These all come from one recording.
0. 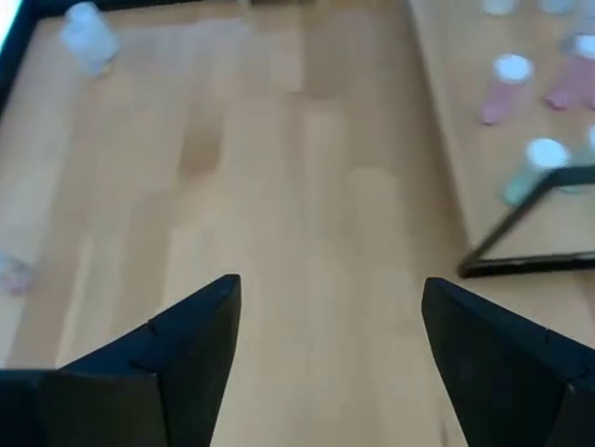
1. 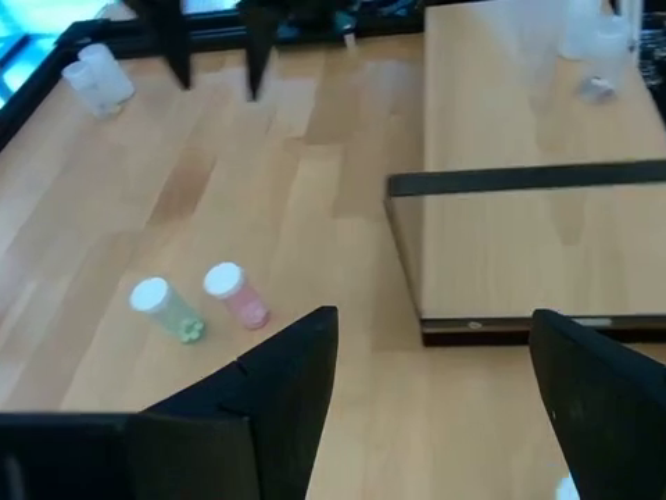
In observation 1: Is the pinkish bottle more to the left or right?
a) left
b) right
a
